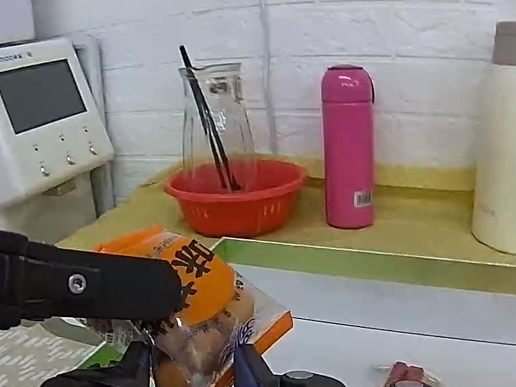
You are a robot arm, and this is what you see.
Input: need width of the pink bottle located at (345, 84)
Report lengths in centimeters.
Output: approximately 6.2 cm
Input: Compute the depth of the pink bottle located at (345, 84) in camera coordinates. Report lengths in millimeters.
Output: approximately 564 mm
